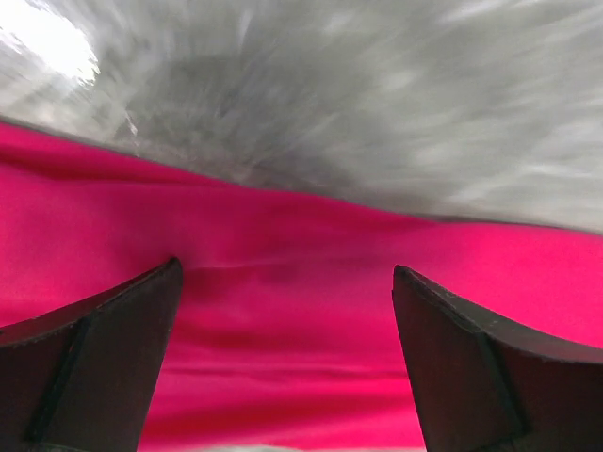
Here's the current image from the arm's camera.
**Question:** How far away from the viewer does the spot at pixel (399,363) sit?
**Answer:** 199 mm.

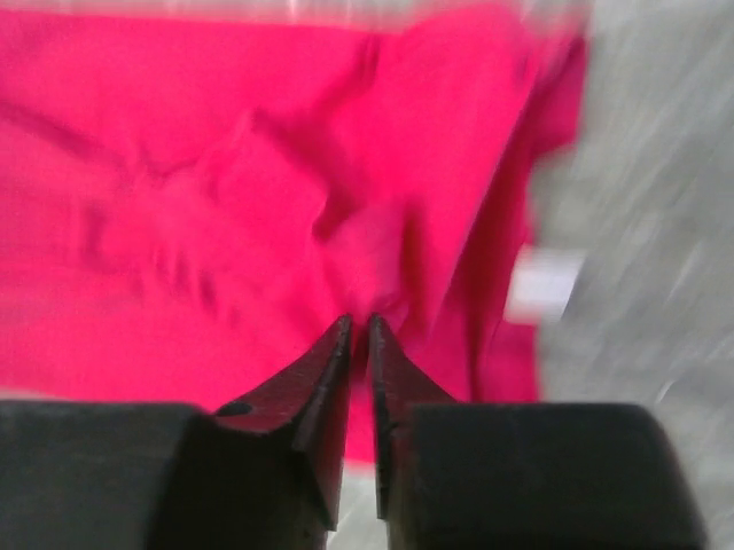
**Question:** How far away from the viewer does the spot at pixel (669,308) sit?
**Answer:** 228 mm.

